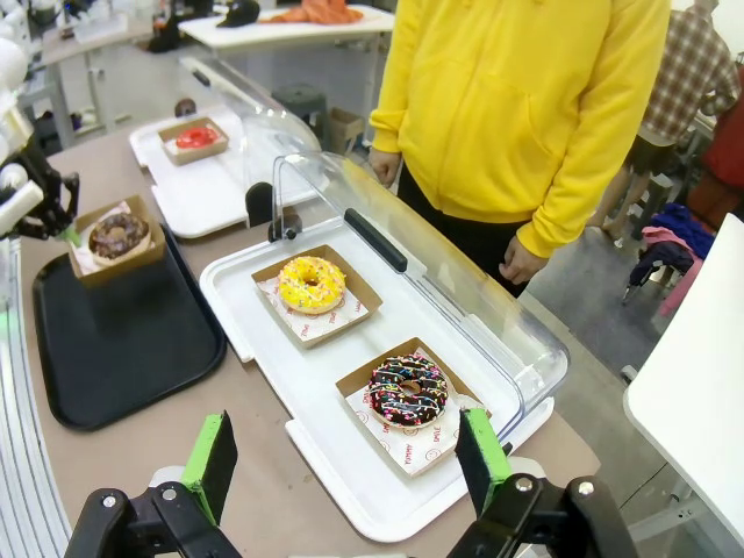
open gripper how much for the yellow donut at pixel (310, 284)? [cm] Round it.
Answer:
About 9 cm.
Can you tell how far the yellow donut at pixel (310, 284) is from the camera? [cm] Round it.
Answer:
About 58 cm.
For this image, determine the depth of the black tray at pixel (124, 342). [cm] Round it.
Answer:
About 51 cm.
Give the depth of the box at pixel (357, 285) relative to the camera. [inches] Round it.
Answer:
About 24 in.
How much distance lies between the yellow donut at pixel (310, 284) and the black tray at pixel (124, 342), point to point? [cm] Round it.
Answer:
About 28 cm.
